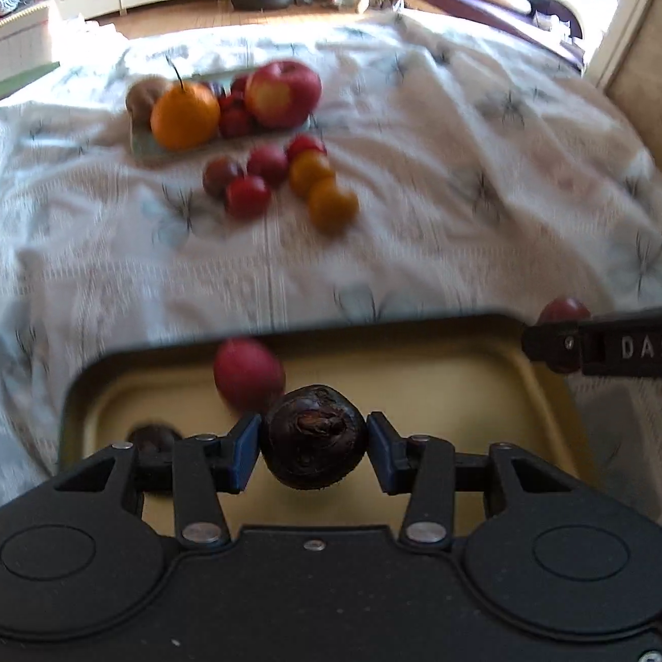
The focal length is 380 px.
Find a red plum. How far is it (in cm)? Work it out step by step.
Position in the image: (247, 375)
Opposite edges: (222, 397), (270, 351)
Size in the image = sqrt((270 - 222)**2 + (397 - 351)**2) = 66 px
Real size ~ 3.7 cm
Depth = focal length * real size / size in the image = 380 * 3.7 / 66 = 21.3 cm
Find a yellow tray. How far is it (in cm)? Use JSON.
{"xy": [415, 376], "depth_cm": 24.1}
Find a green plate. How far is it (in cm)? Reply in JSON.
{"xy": [149, 148], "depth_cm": 32.5}
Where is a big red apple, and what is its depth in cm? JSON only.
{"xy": [283, 94], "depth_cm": 30.2}
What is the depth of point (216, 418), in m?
0.221
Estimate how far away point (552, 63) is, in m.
0.483
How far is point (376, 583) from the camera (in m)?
0.048
